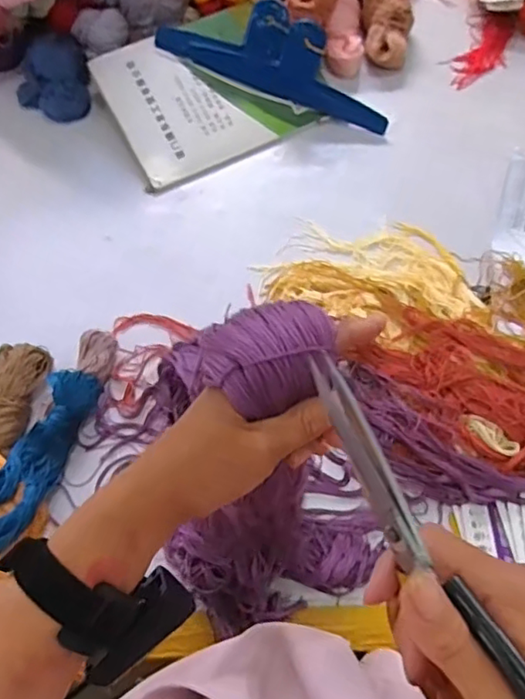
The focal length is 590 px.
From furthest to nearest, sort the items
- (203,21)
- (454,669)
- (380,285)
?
(203,21) → (380,285) → (454,669)

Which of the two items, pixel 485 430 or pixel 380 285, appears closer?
pixel 485 430

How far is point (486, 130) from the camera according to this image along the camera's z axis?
87.4 cm

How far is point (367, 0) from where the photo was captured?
0.941 m

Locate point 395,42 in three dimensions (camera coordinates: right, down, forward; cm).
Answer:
(20.5, -47.0, 92.2)

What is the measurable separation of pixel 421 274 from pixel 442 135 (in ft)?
0.799

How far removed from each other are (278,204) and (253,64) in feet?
0.713

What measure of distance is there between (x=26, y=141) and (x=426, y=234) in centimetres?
59.0

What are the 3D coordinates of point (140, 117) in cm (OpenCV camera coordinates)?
(-17.4, -33.3, 86.0)

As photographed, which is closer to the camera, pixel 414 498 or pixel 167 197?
pixel 414 498

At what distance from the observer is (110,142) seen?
0.873 m

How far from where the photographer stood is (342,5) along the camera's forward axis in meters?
0.939

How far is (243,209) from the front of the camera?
82.3cm

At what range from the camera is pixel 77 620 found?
0.962ft

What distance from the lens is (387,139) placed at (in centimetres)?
88.4

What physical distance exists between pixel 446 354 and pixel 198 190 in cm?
40.9

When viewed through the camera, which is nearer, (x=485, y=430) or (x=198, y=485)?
(x=198, y=485)

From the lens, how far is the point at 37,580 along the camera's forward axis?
0.295 meters

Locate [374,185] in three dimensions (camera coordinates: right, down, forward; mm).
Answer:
(163, -237, 862)

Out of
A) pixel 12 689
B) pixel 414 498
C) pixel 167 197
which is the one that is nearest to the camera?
pixel 12 689

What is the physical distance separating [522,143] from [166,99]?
1.699 ft

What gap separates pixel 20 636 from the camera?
0.935ft

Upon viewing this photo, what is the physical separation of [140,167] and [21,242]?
0.197 metres
